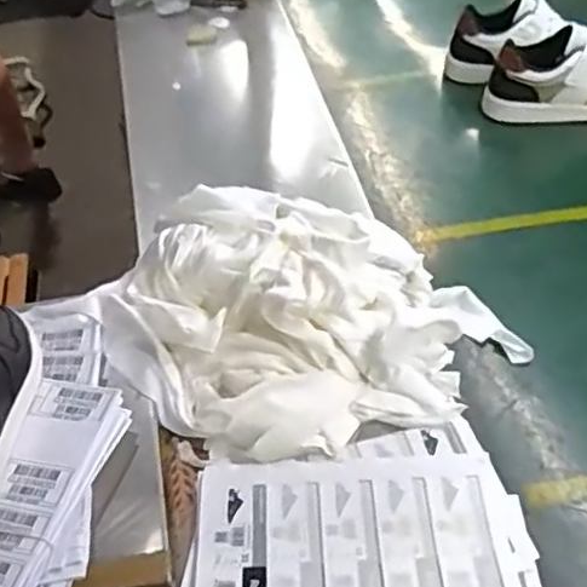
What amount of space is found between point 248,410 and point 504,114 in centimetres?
61.0

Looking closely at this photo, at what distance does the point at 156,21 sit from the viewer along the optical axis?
49.51 inches

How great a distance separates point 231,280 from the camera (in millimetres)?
658

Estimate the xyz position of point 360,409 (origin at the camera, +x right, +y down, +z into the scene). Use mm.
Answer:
(57, 103, 628)

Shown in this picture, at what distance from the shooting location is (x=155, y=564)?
508 millimetres

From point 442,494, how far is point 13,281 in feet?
2.612

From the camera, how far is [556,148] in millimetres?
1023

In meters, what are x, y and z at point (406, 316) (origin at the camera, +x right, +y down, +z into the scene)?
(0.096, 0.023, 0.639)

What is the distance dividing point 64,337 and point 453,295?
0.388m

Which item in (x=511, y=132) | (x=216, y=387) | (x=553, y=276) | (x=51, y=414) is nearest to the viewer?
(x=51, y=414)

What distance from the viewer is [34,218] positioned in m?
1.993

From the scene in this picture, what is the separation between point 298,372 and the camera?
2.083 ft

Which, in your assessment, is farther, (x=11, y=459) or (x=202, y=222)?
(x=202, y=222)

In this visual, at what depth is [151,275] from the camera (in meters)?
0.691

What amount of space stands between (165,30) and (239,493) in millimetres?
905

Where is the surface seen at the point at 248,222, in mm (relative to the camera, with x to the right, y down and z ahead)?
(-43, -62, 685)

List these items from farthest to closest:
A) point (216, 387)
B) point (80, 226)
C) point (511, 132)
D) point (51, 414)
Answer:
point (80, 226)
point (511, 132)
point (216, 387)
point (51, 414)

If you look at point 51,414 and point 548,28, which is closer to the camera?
point 51,414

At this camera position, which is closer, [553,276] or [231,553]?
[231,553]

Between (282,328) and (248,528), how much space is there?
0.173m

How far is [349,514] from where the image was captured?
55.5cm

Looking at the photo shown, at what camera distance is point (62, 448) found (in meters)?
0.554

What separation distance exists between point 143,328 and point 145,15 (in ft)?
2.532
